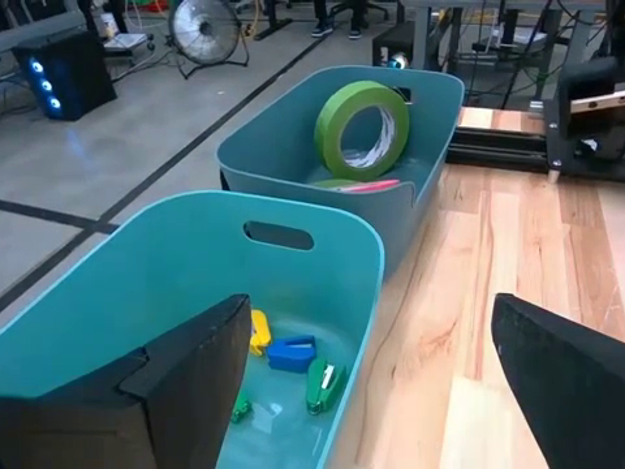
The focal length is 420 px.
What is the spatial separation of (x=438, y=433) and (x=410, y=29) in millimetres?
2336

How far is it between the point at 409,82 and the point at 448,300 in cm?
27.8

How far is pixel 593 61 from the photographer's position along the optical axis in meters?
0.303

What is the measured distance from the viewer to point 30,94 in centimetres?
324.3

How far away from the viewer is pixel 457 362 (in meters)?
0.324

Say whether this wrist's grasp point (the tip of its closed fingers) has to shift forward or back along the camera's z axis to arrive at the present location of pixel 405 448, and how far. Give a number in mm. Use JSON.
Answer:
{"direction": "forward", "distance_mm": 170}

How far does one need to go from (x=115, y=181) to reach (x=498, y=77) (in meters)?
2.225

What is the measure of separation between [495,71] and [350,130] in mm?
2375

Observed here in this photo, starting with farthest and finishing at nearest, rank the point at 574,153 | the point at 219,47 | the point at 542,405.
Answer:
the point at 219,47, the point at 574,153, the point at 542,405

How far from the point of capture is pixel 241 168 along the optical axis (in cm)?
41.7

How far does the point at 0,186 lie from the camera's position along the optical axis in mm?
2357

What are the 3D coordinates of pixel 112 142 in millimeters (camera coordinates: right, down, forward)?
(-1217, -560, 2641)

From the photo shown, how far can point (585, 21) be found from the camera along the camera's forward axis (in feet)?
4.586

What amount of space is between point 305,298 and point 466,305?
5.69 inches

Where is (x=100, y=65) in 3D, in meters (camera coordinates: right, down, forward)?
(-1.501, -1.199, 3.077)

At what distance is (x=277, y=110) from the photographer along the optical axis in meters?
0.465

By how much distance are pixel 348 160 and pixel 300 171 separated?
0.206 ft

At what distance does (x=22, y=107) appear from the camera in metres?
3.235

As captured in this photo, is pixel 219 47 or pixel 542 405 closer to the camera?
pixel 542 405

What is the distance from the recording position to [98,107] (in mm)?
3125

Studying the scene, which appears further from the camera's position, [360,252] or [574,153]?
[574,153]

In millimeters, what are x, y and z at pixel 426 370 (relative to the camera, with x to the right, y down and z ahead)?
(89, 106, 322)

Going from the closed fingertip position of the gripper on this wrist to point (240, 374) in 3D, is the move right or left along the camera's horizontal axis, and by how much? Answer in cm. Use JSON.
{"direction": "left", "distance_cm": 3.3}

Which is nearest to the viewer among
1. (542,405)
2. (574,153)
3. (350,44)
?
(542,405)

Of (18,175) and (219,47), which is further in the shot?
(219,47)

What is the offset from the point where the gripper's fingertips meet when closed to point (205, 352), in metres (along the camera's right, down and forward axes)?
(-0.036, 0.001, -0.031)

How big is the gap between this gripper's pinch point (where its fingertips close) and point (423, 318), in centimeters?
27.1
